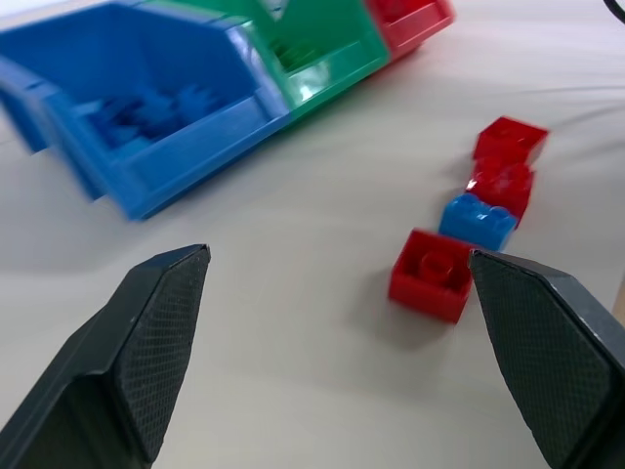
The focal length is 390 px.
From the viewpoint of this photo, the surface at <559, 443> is 2.6in away.
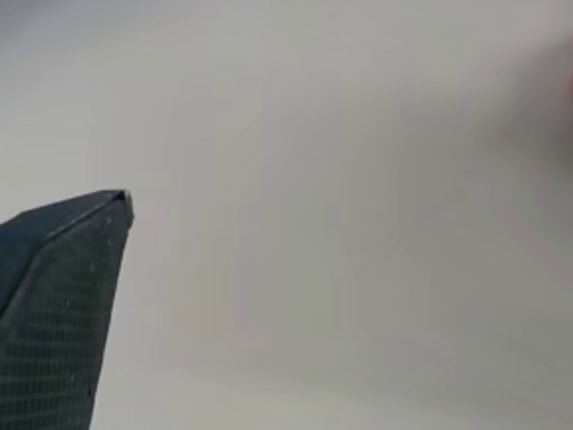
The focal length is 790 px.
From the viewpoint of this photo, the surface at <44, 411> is 3.0in away.
